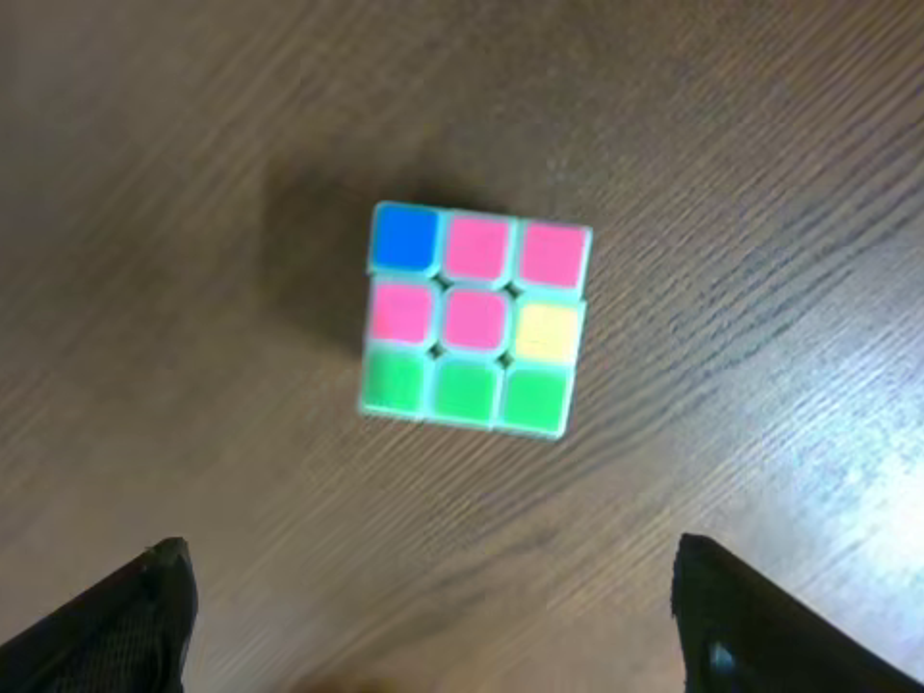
Question: What's the distance between the gripper's fingertips and the cube at <476, 307> (centimetres)? No need to be exact. Spell it out.
Answer: eight centimetres

